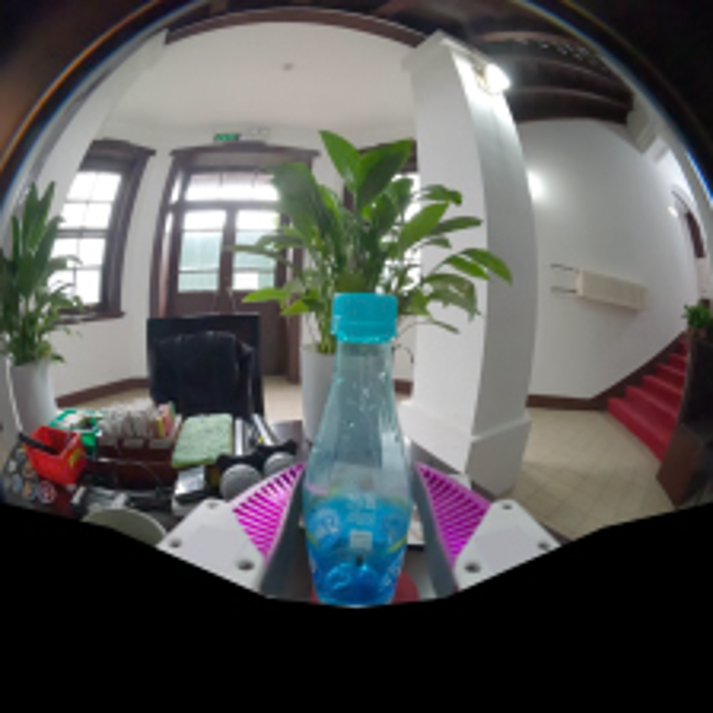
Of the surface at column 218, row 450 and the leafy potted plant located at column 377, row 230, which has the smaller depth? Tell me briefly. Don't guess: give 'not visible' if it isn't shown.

The surface at column 218, row 450 is in front.

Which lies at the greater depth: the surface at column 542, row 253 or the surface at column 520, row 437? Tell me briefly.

The surface at column 542, row 253 is the more distant one.

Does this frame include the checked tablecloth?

No.

